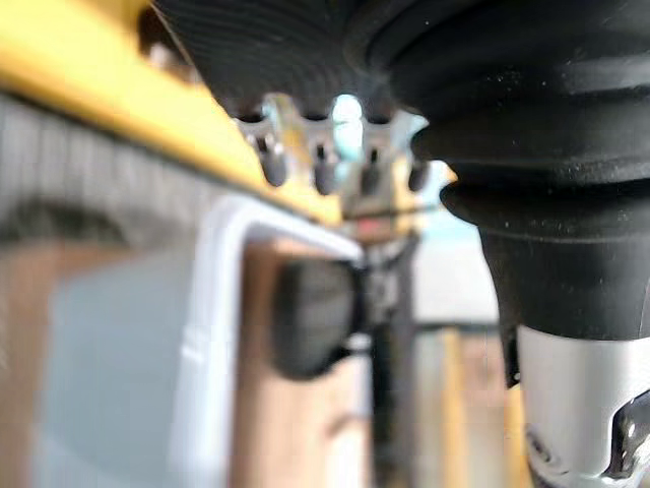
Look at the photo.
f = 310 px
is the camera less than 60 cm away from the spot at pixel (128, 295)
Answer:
Yes
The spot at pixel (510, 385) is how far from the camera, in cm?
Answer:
Roughly 10.8 cm.
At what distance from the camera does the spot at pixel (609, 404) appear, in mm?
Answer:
Looks like 76 mm.
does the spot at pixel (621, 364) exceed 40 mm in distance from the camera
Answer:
Yes
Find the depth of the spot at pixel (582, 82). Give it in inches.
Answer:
Roughly 1.8 in.
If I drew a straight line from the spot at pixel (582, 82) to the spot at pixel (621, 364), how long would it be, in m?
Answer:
~0.061 m
